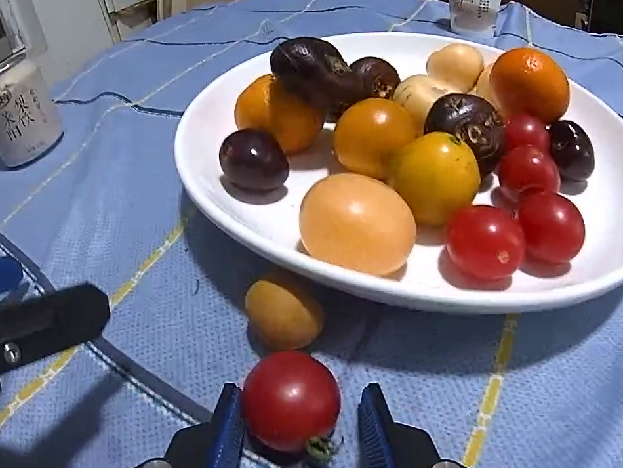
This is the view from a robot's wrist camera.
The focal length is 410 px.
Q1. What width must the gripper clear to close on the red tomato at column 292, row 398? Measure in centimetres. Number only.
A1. 3

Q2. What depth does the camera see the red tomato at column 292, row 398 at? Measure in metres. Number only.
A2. 0.11

